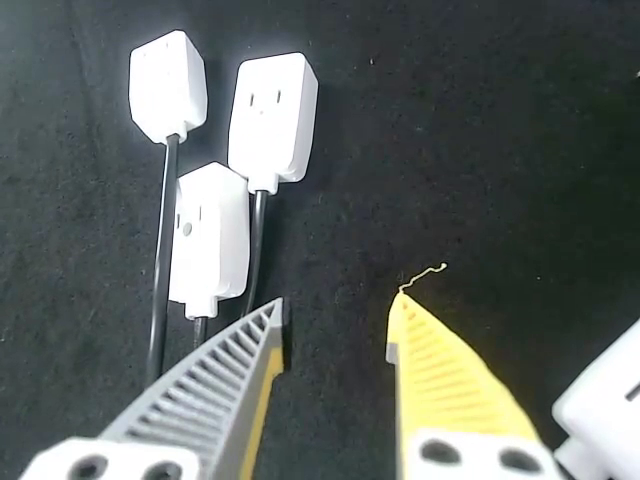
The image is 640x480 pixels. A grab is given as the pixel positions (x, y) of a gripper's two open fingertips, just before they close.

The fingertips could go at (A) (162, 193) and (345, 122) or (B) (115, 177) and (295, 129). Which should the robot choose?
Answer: A

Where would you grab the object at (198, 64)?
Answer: [[159, 182], [347, 113]]

